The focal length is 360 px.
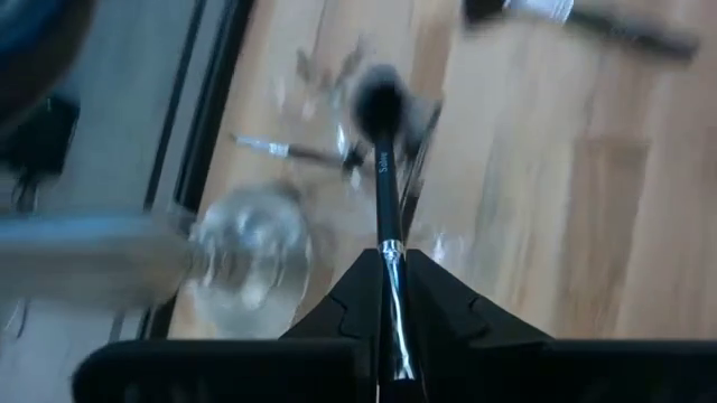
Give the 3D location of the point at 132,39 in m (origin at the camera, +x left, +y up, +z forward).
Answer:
(1.388, 1.006, 2.183)

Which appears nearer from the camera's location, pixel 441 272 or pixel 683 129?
pixel 441 272

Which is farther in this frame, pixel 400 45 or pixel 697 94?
pixel 400 45

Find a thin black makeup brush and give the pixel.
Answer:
[381, 168]

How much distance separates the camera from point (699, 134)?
199 mm

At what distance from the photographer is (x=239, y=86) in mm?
370

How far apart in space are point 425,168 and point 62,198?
9.139 feet

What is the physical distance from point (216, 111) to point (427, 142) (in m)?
0.226

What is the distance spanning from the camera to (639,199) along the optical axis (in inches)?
8.14

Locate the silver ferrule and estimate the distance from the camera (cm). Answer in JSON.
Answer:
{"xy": [390, 263], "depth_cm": 9.6}

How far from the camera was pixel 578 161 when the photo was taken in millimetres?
224

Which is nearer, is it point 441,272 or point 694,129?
point 441,272

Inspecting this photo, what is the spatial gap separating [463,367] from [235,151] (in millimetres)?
338

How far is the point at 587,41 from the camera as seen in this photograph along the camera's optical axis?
23.2 cm

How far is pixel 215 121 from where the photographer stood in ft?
1.214

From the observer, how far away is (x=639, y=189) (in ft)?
0.681

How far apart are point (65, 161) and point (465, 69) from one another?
2.866 m

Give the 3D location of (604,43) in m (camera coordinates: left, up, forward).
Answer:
(-0.154, 0.103, 0.227)

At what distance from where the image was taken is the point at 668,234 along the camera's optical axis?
7.81 inches
